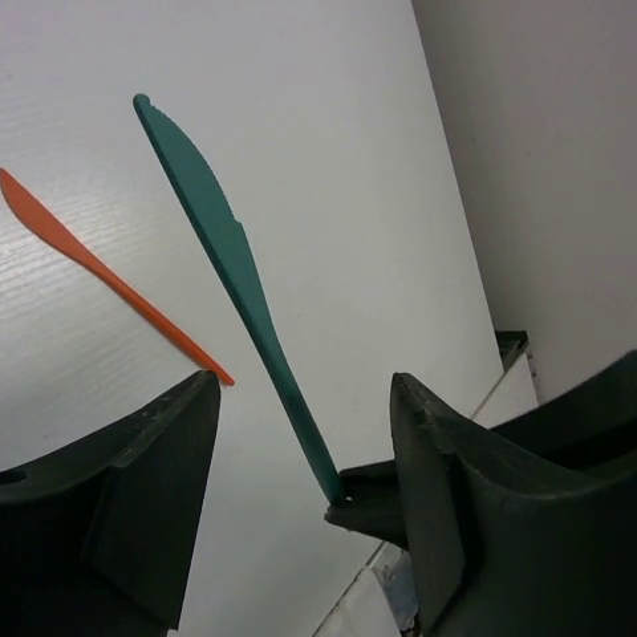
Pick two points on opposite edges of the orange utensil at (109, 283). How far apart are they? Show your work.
True size ≈ 15.1 cm
Endpoints: (0, 184), (198, 364)
Size in the image = √((198 − 0)² + (364 − 184)²) = 268 px
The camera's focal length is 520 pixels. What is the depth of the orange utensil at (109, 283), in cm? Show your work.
Depth = focal length × true size ÷ size in the image = 520 × 15.1 ÷ 268 = 29.3 cm
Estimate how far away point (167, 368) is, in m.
0.326
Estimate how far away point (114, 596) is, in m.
0.079
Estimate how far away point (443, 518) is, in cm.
8.4
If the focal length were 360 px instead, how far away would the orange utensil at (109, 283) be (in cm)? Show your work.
Depth = focal length × true size ÷ size in the image = 360 × 15.1 ÷ 268 = 20.3 cm
